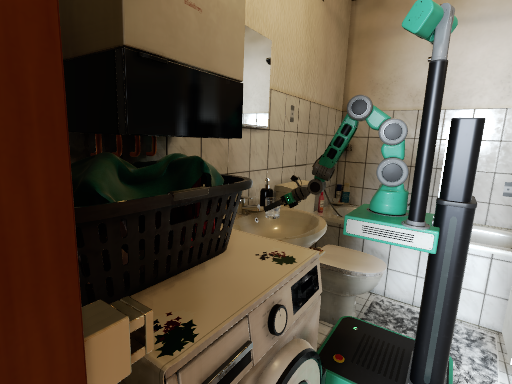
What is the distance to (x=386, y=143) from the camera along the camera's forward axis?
1.128 meters

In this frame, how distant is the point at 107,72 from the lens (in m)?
0.684

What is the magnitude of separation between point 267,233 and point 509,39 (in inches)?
93.10

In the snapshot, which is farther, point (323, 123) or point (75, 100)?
point (323, 123)

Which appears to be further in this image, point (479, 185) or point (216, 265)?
point (479, 185)

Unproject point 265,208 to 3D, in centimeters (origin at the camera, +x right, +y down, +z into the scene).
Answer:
(4.6, 7.9, 139.7)

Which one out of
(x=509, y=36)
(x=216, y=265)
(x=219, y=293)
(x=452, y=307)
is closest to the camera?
(x=219, y=293)

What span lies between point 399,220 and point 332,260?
86.4 cm

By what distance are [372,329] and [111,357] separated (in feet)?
5.048

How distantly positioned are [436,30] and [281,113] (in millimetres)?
1105

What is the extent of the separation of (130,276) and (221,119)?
542mm

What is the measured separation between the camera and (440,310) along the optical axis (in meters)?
1.042

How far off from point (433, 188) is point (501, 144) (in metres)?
0.572

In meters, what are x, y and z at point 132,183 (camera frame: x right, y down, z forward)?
(-0.293, -0.020, 0.687)

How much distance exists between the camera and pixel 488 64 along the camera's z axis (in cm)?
225.9

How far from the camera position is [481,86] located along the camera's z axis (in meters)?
2.299

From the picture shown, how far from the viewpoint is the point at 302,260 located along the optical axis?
0.835m

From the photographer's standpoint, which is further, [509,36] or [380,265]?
[509,36]

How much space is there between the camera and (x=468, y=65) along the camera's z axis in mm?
2328

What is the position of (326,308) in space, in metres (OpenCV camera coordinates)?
(0.474, 0.783, 1.948)

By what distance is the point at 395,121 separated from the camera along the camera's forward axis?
3.614ft

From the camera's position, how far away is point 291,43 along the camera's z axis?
6.343 ft

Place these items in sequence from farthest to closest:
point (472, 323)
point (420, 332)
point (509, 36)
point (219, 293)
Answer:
point (509, 36), point (472, 323), point (420, 332), point (219, 293)
